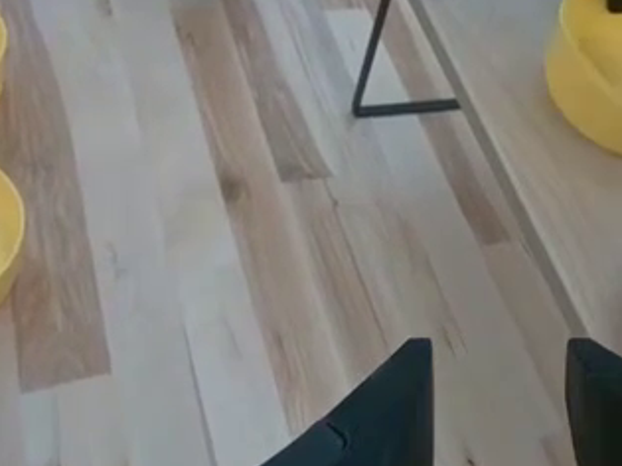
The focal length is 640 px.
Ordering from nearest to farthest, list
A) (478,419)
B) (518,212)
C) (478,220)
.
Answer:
(518,212) → (478,419) → (478,220)

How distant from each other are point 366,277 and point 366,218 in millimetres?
51

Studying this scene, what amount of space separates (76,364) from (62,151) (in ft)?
0.514

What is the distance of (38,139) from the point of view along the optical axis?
481 mm

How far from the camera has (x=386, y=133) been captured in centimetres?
53.2

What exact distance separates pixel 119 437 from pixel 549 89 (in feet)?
1.035

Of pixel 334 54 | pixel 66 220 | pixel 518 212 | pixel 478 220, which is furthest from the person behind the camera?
pixel 334 54

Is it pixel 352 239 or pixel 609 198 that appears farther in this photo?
pixel 352 239

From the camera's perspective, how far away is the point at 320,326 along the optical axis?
0.432 metres

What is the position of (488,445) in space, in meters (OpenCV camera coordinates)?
(0.116, 0.139, 0.401)

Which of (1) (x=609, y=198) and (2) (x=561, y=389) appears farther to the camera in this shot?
(2) (x=561, y=389)

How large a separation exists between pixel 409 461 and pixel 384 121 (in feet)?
1.589

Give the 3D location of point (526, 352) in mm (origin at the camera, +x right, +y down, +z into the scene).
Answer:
(154, 86, 440)

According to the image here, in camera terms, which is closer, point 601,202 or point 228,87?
point 601,202

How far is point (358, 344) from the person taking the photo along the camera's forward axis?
16.85 inches

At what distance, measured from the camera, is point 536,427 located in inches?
16.18

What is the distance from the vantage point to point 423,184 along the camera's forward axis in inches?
20.06

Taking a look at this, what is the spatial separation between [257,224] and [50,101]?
0.172 meters

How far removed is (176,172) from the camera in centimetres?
48.2

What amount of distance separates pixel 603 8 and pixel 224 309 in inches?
11.83

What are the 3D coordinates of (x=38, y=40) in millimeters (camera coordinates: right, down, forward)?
(-198, -143, 529)

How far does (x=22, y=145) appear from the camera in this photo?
0.477 meters

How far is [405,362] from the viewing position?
0.306 ft
